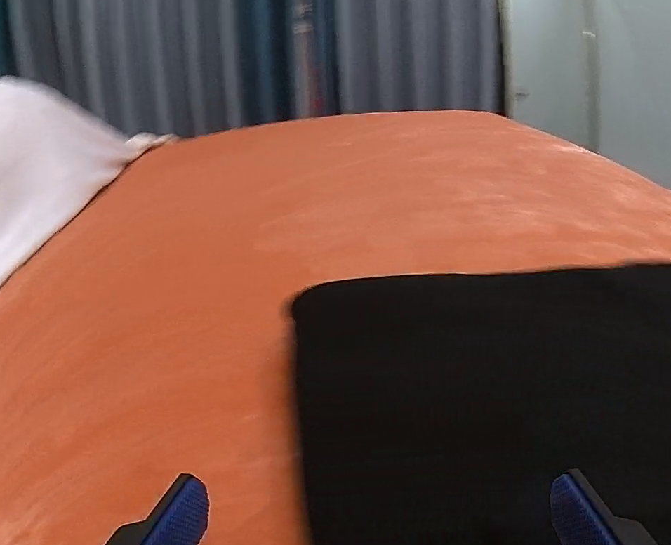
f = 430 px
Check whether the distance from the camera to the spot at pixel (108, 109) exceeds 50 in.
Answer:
Yes
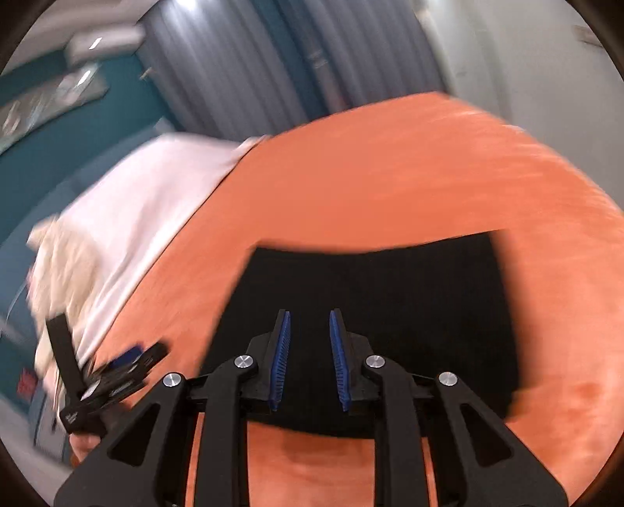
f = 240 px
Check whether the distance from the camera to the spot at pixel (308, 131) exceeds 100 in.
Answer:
No
